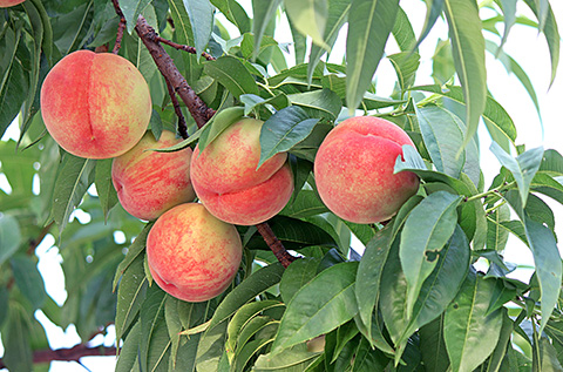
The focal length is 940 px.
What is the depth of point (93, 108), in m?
0.695
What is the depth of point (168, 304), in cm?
71.6
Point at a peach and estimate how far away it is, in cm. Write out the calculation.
Location: (95, 105)
Endpoints: (47, 75), (143, 133)
Apparent size = sqrt((143 - 47)**2 + (133 - 75)**2) = 112 px
Actual size ~ 8.3 cm
Depth = focal length * actual size / apparent size = 940 * 8.3 / 112 = 69.7 cm
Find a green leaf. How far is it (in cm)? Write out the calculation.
Location: (426, 239)
Endpoints: (407, 317), (443, 191)
Apparent size = sqrt((443 - 407)**2 + (317 - 191)**2) = 131 px
Actual size ~ 7.7 cm
Depth = focal length * actual size / apparent size = 940 * 7.7 / 131 = 55.3 cm
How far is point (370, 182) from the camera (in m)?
0.605
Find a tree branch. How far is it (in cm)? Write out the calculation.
Location: (194, 106)
Endpoints: (116, 0), (287, 265)
Apparent size = sqrt((287 - 116)**2 + (265 - 0)**2) = 315 px
Actual size ~ 23.6 cm
Depth = focal length * actual size / apparent size = 940 * 23.6 / 315 = 70.4 cm
